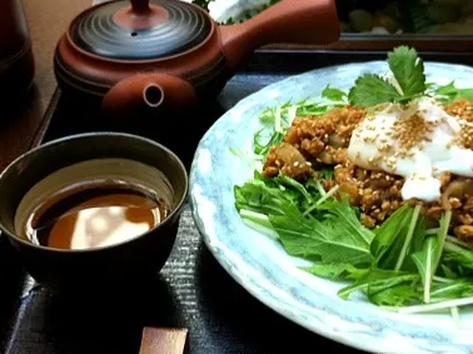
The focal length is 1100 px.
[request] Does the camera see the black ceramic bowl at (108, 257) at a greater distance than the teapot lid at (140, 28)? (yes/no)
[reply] No.
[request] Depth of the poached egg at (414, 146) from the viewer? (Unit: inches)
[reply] Roughly 22 in.
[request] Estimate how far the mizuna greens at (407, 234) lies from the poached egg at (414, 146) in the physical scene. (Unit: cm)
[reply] ~5 cm
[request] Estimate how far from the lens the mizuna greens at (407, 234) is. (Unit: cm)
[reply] It's 52 cm away.
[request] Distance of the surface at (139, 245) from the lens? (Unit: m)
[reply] Roughly 0.49 m.
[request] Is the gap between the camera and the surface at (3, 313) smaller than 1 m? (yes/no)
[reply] Yes.
